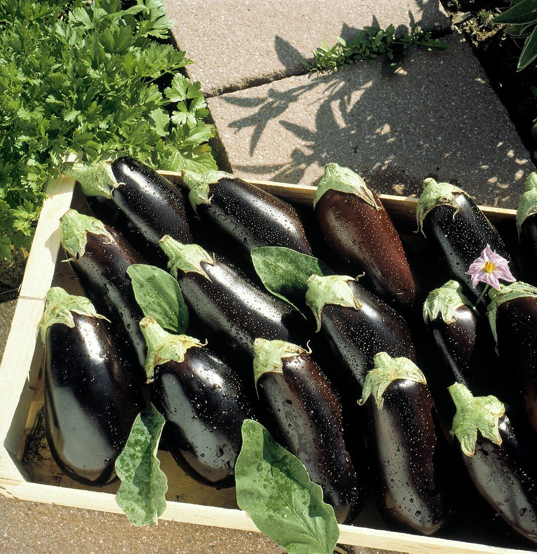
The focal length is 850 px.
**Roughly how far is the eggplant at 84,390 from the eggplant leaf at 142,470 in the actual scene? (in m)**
Just about 0.094 m.

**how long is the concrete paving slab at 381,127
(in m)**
Maybe 0.438 m.

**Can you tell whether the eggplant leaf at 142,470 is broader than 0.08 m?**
No

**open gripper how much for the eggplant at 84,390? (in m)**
I'd say 0.087 m.

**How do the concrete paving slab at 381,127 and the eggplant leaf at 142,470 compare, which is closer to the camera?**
The eggplant leaf, I think.

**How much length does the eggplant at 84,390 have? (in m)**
Somewhere around 0.192 m.

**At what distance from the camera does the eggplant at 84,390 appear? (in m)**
The camera is 0.811 m from the eggplant at 84,390.

